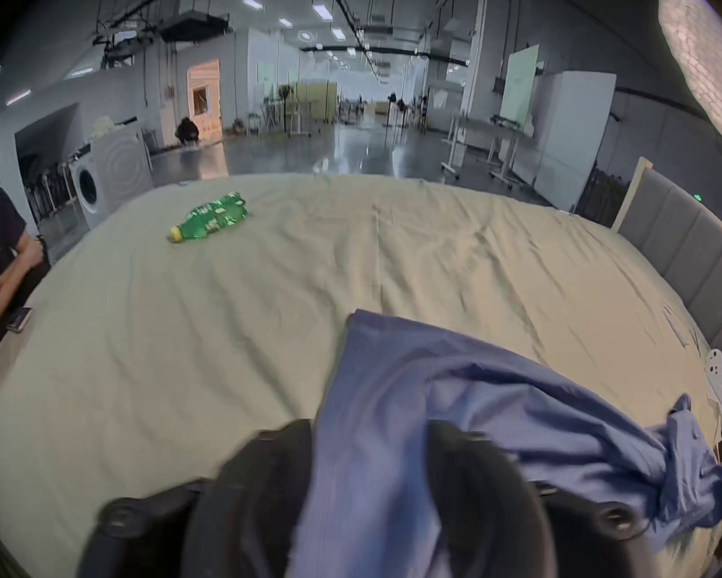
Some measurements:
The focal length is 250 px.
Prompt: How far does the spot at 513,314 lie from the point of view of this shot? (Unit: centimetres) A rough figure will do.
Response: 30

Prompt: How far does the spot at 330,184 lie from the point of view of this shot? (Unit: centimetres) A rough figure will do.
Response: 64

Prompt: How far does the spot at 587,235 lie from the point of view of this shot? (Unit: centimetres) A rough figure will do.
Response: 60

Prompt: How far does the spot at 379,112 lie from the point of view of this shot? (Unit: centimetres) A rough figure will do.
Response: 551

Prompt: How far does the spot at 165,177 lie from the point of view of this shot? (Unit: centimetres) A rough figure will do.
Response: 297

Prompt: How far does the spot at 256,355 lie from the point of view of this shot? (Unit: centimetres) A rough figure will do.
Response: 24

